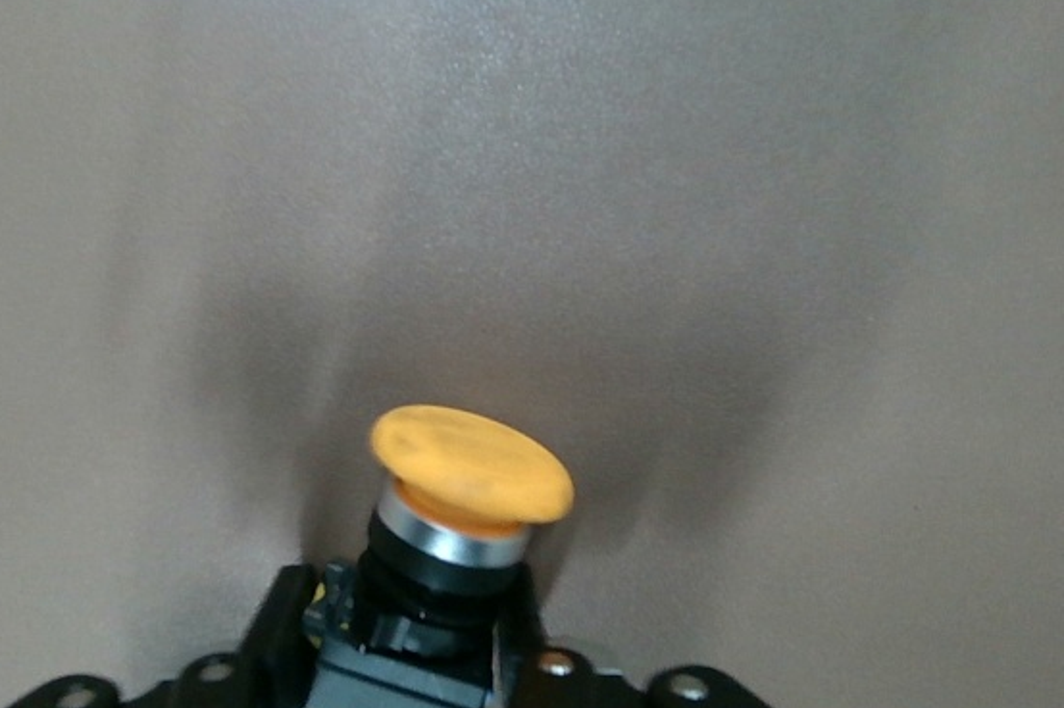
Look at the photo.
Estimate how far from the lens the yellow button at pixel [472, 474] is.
Looks like 12.7 cm.
